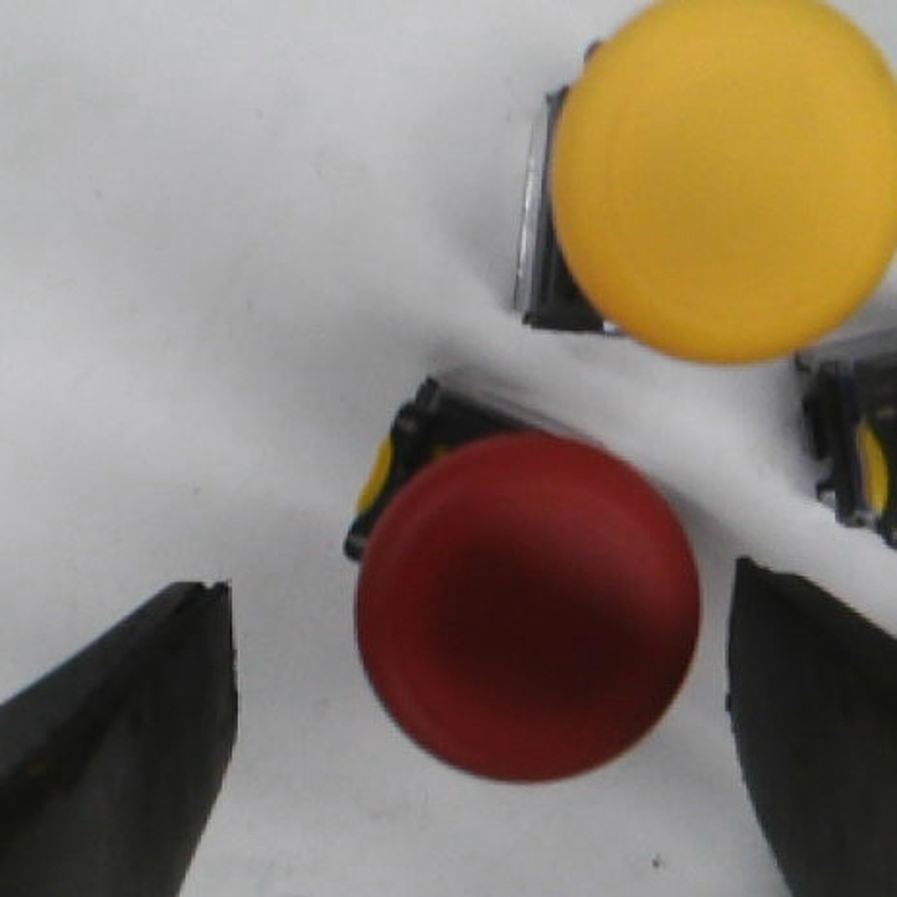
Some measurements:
Q1. Looking at the red button @ 528,606, how wide is it, in inches?
A1. 1.5 inches.

Q2. please estimate depth for the yellow button @ 735,178
Measure in inches.
A2. 3.9 inches.

Q3. If I drew a straight line from the yellow button @ 735,178 to the red button @ 528,606, how long would it be, in inches?
A3. 2.0 inches.

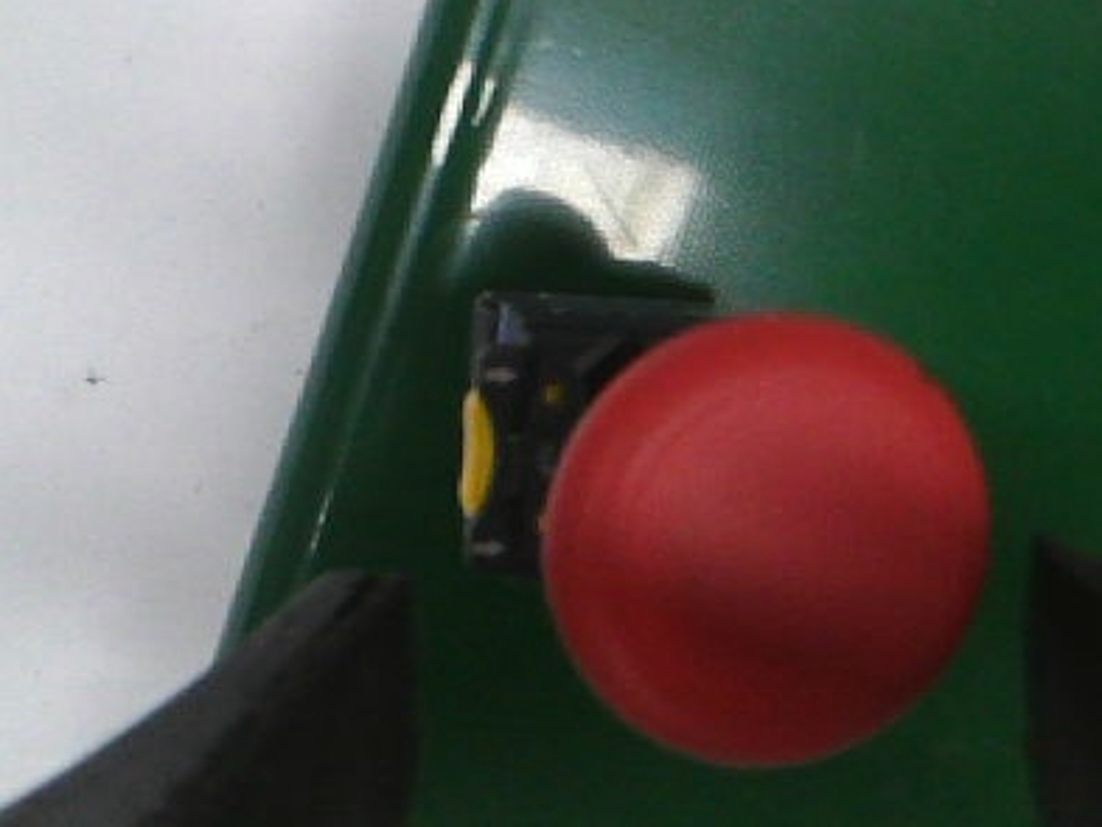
Q4. please estimate depth for the red button
Measure in inches.
A4. 4.7 inches.

